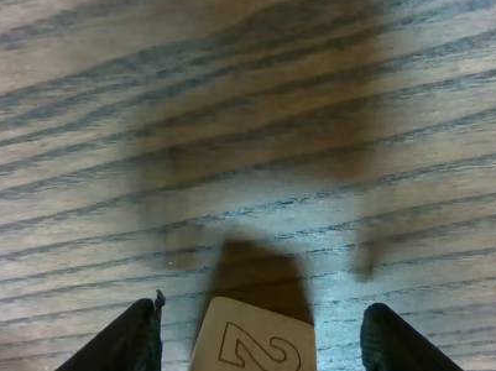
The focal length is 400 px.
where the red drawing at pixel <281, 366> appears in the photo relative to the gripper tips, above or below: below
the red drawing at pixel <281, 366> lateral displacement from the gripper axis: right: 3 mm
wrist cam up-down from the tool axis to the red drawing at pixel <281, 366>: down: 10 mm
